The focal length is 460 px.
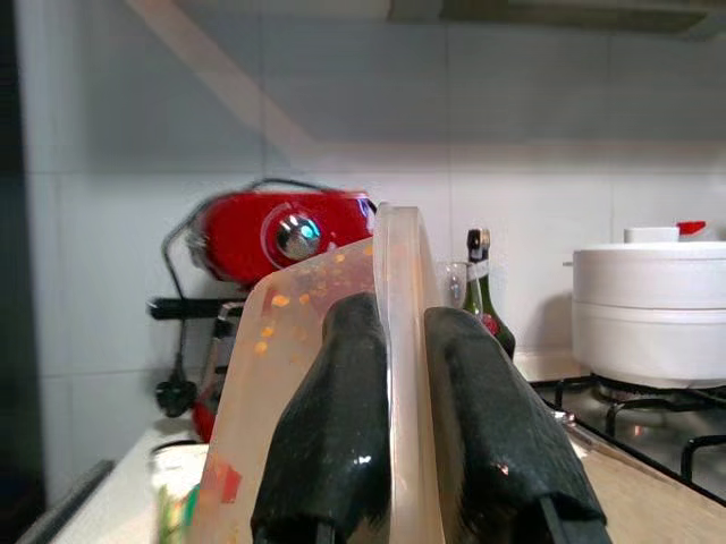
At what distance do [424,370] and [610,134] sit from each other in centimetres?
87.6

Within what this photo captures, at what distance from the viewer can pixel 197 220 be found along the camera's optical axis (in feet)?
1.605

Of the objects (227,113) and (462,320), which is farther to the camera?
(227,113)

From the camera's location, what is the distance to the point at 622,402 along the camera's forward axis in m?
0.540

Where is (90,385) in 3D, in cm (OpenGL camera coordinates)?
(-36.6, -14.4, -60.5)

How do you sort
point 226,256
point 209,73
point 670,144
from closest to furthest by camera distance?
1. point 226,256
2. point 209,73
3. point 670,144

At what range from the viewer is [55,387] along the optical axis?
0.597 m

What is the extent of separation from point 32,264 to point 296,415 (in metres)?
0.660

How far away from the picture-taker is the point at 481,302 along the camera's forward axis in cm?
62.9

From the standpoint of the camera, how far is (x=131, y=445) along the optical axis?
617 millimetres

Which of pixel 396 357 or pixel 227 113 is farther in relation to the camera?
pixel 227 113

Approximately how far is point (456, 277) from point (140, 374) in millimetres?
448

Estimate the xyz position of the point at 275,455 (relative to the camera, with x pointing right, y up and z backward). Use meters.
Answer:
(-0.013, -0.025, -0.065)

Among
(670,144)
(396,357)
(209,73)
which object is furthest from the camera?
(670,144)

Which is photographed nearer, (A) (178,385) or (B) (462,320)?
(B) (462,320)

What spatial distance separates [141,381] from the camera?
0.615 metres

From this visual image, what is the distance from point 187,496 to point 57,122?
21.69 inches

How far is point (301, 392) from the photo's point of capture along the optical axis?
0.073 meters

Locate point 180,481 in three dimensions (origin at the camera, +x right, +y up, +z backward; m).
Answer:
(-0.103, -0.112, -0.253)

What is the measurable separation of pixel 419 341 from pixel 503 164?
72.1cm

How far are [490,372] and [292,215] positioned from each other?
1.353 ft

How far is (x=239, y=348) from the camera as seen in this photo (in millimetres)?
164

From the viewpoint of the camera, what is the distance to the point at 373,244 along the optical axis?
0.116 m
